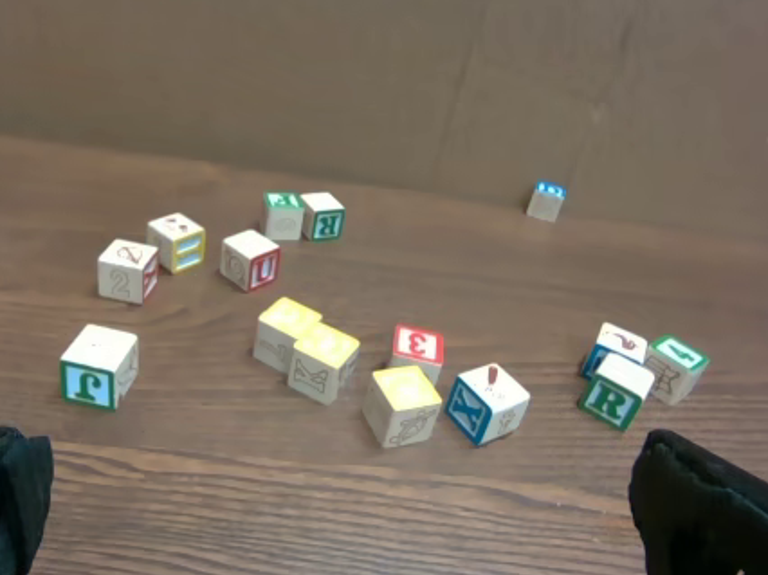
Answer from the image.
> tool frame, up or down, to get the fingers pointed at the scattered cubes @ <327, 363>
down
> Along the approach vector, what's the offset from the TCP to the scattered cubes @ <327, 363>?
196 millimetres
